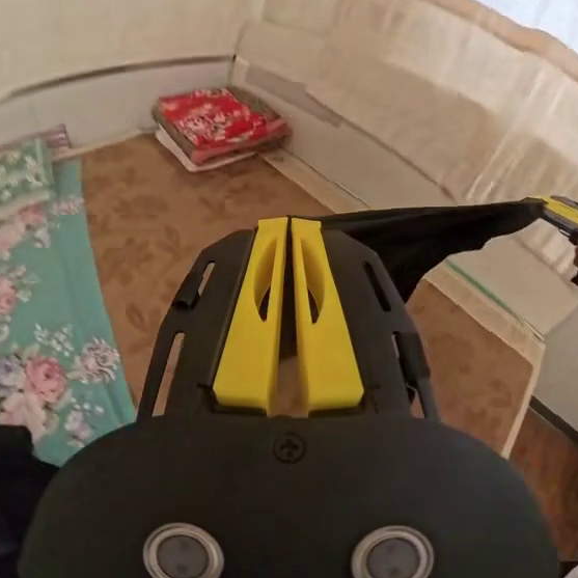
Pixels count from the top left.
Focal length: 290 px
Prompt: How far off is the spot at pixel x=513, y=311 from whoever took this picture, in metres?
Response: 0.877

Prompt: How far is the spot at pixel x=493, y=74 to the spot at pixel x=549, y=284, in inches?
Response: 27.5

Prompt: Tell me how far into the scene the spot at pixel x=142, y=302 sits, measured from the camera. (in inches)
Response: 28.1

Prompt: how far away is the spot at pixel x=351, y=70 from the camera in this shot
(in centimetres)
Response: 83.9

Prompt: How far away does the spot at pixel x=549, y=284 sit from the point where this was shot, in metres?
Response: 0.740

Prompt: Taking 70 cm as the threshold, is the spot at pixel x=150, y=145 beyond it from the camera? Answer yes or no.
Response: yes

